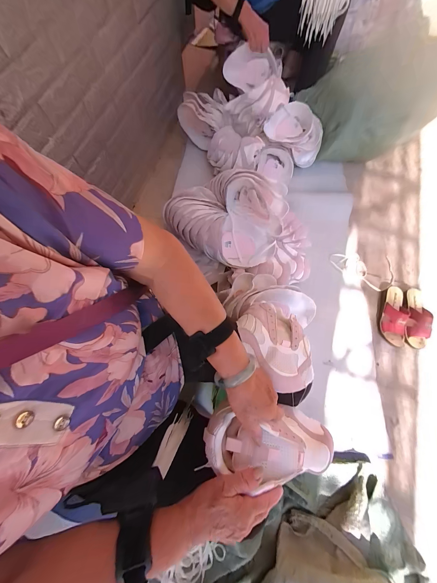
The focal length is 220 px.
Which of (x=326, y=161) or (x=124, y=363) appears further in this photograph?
(x=326, y=161)

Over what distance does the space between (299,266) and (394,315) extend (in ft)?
1.257

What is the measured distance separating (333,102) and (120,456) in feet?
4.171

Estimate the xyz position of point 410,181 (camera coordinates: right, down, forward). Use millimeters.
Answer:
(920, -524, 1068)

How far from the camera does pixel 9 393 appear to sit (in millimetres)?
169

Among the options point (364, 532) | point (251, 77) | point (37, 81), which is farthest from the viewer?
point (251, 77)

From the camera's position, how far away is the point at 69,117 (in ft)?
1.889

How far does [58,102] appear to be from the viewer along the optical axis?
1.763ft

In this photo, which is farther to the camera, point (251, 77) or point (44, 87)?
point (251, 77)

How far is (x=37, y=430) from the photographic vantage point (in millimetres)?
188

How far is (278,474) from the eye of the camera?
322 millimetres

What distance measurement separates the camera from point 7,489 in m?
0.181

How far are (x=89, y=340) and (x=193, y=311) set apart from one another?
4.78 inches

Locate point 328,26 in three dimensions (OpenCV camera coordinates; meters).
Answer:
(0.434, -1.045, 0.879)

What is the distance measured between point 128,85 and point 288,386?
3.204ft

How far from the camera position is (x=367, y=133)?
0.910 metres

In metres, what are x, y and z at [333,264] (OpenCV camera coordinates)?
(0.480, -0.111, 0.928)

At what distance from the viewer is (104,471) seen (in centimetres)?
31.7

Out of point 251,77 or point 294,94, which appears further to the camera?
point 294,94

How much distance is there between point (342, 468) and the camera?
678 mm

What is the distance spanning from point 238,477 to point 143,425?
14.9cm

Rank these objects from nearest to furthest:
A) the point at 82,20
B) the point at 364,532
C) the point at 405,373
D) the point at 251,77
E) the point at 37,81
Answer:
the point at 37,81
the point at 82,20
the point at 364,532
the point at 405,373
the point at 251,77

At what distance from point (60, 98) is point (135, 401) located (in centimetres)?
71.0
